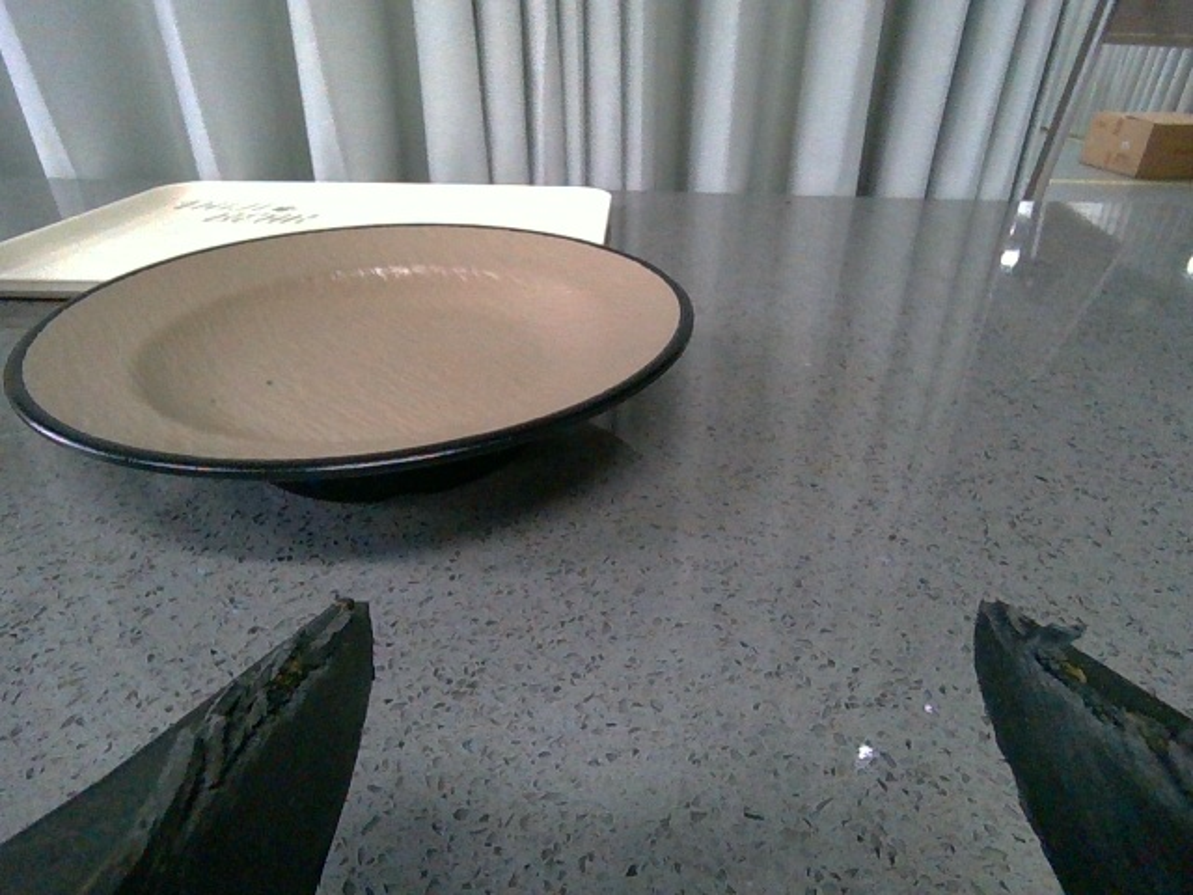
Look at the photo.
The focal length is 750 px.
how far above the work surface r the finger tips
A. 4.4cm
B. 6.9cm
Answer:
B
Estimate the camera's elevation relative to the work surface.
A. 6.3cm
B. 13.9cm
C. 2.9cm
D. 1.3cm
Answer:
B
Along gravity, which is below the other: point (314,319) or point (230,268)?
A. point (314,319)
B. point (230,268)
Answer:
A
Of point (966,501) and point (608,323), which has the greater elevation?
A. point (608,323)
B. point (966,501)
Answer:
A
